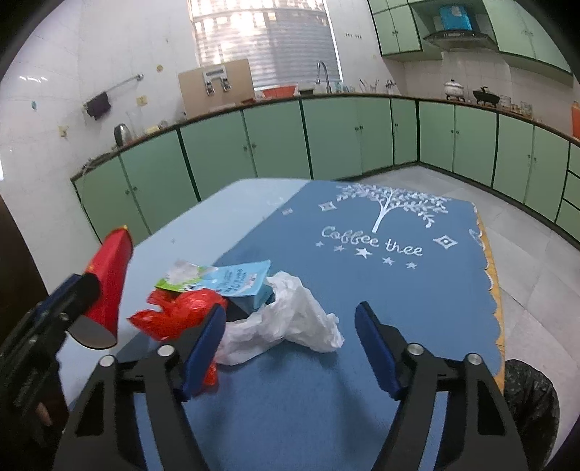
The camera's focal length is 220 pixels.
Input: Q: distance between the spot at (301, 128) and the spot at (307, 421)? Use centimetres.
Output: 168.5 centimetres.
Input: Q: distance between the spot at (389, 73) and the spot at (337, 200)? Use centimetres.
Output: 286.9 centimetres.
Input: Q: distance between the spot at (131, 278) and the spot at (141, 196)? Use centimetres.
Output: 129.8 centimetres.
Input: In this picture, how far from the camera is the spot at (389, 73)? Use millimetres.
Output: 1947 millimetres.
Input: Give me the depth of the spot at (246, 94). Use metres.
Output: 1.384 metres.
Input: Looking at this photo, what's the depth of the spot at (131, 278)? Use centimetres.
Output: 28.3 centimetres.
